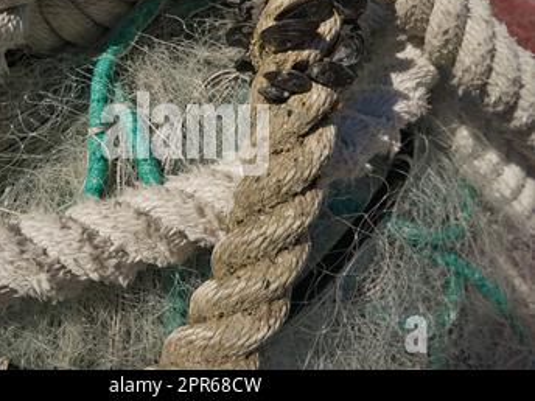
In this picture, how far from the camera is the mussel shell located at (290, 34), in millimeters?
896mm
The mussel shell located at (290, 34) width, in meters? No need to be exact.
0.02m
